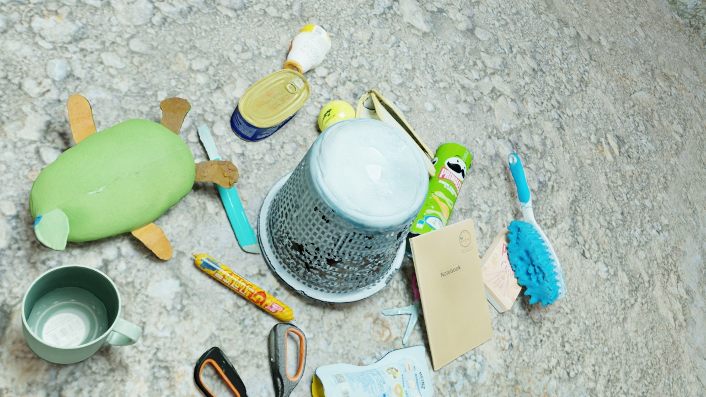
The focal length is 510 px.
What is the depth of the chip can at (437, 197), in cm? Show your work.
Edges: (459, 143), (428, 232)
Physical size across the line of sight ≈ 16.4 cm
Size in the image = √((459 − 428)² + (232 − 143)²) = 94 px
Distance = focal length × physical size ÷ size in the image = 510 × 16.4 ÷ 94 = 89.0 cm
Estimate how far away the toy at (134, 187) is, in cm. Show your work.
Edges: (34, 181), (237, 181)
Physical size across the line of sight ≈ 25.0 cm
Size in the image = 237 − 34 = 203 px
Distance = focal length × physical size ÷ size in the image = 510 × 25.0 ÷ 203 = 62.8 cm
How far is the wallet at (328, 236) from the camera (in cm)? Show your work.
Edges: (275, 239), (380, 239)
Physical size across the line of sight ≈ 16.1 cm
Size in the image = 380 − 275 = 105 px
Distance = focal length × physical size ÷ size in the image = 510 × 16.1 ÷ 105 = 78.2 cm
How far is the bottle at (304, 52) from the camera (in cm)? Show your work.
Edges: (319, 26), (301, 74)
Physical size across the line of sight ≈ 8.8 cm
Size in the image = √((319 − 301)² + (74 − 26)²) = 51 px
Distance = focal length × physical size ÷ size in the image = 510 × 8.8 ÷ 51 = 88.0 cm
